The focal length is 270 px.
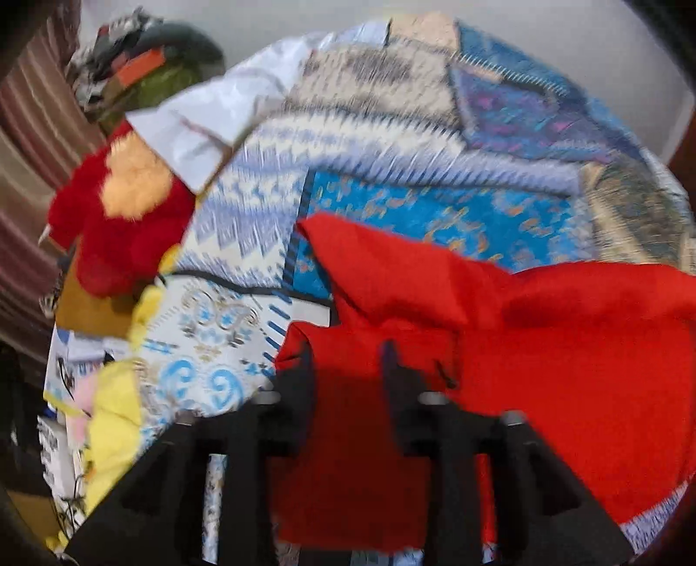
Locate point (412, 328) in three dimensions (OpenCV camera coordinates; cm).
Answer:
(3.8, 2.8, 15.5)

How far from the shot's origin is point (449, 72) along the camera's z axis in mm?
311

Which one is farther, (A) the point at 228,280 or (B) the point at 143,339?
(A) the point at 228,280

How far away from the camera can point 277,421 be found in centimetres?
7.3

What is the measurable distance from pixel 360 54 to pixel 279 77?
139 millimetres

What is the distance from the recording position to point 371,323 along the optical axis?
0.158 metres

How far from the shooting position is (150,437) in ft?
0.339

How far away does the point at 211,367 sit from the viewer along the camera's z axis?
12.4cm

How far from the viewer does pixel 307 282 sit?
171 millimetres

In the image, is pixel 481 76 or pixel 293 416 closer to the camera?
pixel 293 416

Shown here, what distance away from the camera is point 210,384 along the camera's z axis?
0.391 feet

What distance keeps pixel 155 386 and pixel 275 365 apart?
7.4 centimetres

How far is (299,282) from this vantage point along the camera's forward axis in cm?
17.0

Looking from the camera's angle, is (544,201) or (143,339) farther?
(544,201)

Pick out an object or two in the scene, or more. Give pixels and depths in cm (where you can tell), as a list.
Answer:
- red plush toy [118,218]
- white cloth [209,118]: 27.9 cm
- large red garment [522,331]

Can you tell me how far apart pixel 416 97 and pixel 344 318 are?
0.301 m

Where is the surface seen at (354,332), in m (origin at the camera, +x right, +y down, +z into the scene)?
(0.003, 0.029, 0.147)

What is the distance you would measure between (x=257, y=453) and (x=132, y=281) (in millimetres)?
278
